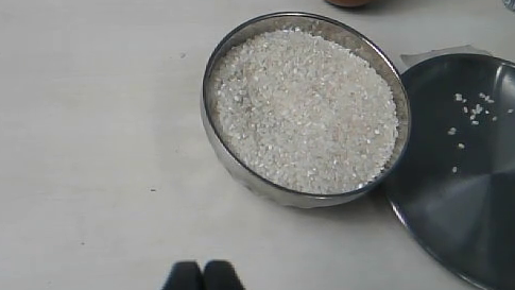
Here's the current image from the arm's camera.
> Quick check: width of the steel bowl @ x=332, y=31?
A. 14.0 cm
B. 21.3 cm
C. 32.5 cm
A
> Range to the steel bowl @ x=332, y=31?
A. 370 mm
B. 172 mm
A
